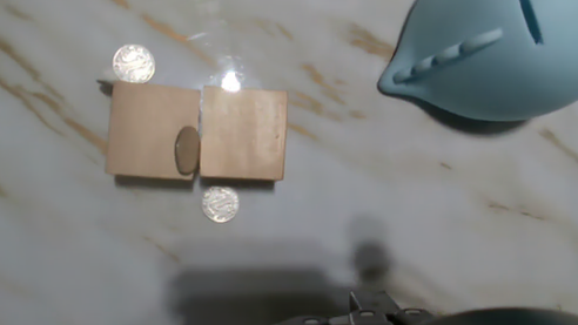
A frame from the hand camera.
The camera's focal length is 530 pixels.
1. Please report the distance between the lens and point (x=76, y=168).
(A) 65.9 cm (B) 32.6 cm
B
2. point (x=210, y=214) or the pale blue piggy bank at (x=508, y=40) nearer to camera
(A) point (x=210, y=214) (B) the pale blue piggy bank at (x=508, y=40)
B
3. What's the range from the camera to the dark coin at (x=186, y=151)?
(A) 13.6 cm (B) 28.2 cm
B
